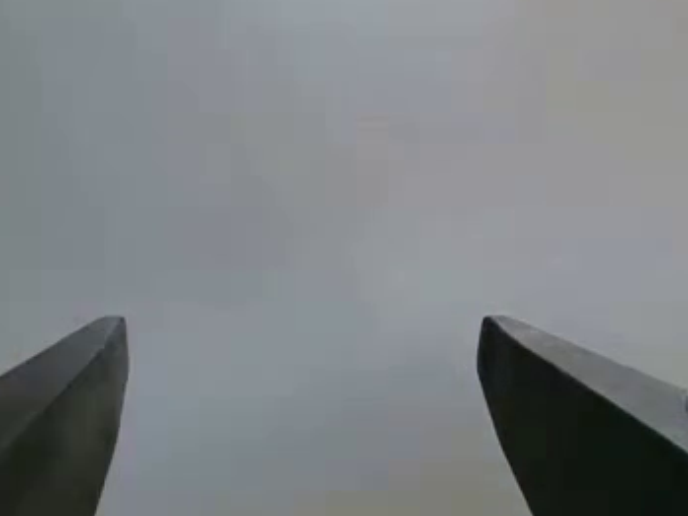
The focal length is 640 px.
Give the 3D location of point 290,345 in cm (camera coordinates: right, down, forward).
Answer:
(-1.6, 2.5, 18.6)

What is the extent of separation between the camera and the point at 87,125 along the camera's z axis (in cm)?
18.1

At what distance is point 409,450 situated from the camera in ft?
0.623

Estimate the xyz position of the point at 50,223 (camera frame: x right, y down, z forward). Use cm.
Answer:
(-8.4, -1.0, 17.5)

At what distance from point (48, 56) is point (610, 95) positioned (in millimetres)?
179

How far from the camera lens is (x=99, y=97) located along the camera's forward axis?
0.600 feet

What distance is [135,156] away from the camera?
0.183 meters

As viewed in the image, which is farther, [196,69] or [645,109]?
[645,109]

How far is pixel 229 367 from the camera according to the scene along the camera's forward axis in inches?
7.12

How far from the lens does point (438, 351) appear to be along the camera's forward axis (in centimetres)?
19.6

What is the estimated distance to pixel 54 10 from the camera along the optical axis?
0.183 meters

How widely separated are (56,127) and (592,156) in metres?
0.167

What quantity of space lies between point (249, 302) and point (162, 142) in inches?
2.12

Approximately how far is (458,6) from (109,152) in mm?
121

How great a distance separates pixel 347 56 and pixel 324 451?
0.120 meters

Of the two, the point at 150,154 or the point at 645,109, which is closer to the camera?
the point at 150,154

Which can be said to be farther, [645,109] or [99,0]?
[645,109]

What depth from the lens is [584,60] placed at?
222mm

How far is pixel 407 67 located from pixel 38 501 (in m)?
0.172

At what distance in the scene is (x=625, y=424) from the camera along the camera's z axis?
7.7 centimetres

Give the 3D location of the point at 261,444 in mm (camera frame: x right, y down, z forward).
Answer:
(-24, 52, 180)
